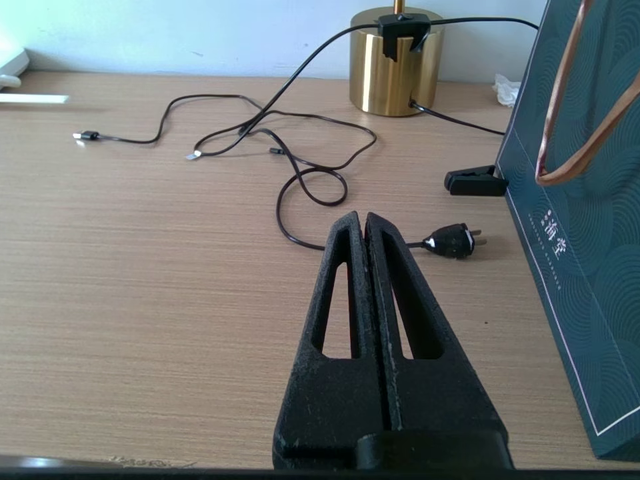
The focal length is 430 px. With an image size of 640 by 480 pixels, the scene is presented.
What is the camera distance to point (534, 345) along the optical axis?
0.337m

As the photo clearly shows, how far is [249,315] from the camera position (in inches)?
14.11

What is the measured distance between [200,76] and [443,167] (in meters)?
0.413

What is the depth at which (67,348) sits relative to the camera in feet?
1.107

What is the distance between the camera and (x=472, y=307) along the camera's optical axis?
0.364 meters

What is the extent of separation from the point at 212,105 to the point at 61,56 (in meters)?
0.279

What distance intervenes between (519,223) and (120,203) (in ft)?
1.351

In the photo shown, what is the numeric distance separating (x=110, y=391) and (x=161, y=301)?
8.2 centimetres

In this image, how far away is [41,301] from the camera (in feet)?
1.215

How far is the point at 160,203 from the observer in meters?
0.461

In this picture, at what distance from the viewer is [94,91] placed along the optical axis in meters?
0.644

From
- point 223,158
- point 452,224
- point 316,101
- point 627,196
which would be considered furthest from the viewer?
point 316,101

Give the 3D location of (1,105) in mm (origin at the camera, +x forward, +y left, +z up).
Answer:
(609, 449, 189)

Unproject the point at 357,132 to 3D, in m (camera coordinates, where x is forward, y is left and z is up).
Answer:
(0.560, -0.048, 0.140)

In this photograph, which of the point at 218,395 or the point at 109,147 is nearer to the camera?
the point at 218,395

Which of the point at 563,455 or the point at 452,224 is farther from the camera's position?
the point at 452,224

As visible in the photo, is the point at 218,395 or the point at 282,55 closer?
the point at 218,395

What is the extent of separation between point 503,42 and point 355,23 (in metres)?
0.226

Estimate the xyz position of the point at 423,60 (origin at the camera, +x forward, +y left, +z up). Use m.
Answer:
(0.532, -0.128, 0.223)

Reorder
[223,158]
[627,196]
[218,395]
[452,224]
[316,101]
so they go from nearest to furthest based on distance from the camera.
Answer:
[627,196] < [218,395] < [452,224] < [223,158] < [316,101]

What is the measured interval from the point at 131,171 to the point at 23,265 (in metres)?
0.156

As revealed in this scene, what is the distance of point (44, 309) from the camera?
1.196ft

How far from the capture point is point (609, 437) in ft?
0.874
